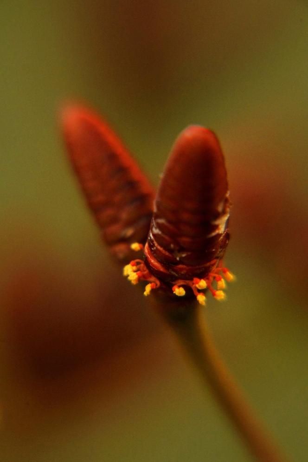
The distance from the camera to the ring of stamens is 12 centimeters.
